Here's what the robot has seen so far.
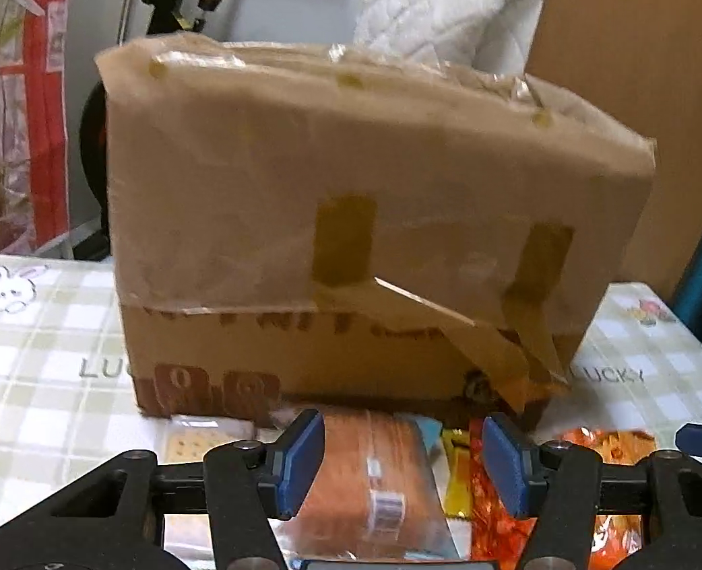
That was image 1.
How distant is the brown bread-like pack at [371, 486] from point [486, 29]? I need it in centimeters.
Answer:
71.8
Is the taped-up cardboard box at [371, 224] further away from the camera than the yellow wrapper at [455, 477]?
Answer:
No.
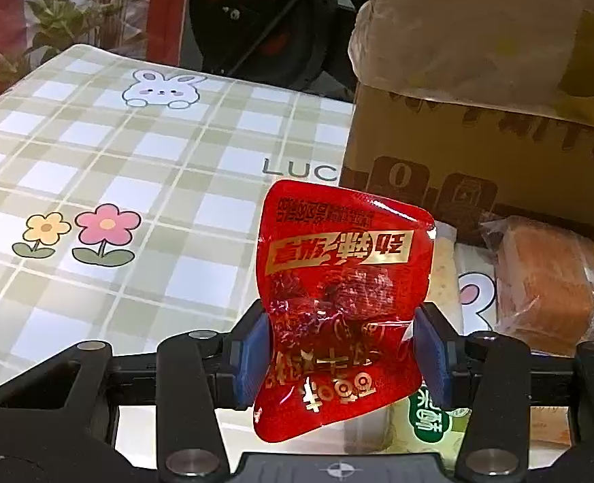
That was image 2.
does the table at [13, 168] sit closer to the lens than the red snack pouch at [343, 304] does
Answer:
No.
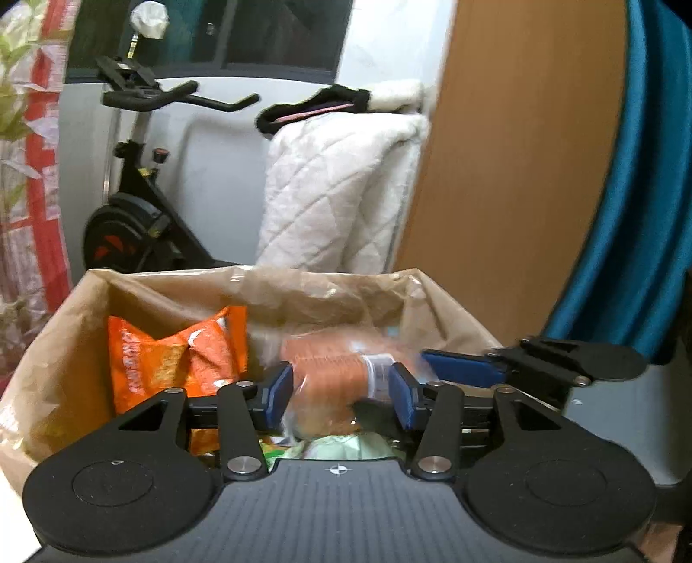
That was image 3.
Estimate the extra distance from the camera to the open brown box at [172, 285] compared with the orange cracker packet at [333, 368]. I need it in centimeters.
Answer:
9.4
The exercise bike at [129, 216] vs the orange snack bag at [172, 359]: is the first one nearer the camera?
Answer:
No.
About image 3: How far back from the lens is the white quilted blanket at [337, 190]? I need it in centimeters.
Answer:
60.5
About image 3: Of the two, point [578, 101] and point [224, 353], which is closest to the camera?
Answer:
point [224, 353]
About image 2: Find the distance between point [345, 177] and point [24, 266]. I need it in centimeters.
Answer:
20.5
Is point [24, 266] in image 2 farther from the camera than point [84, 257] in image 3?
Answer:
No.
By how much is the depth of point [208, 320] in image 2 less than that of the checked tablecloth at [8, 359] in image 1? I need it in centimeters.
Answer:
6.9
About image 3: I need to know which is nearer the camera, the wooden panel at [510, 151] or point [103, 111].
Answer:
wooden panel at [510, 151]
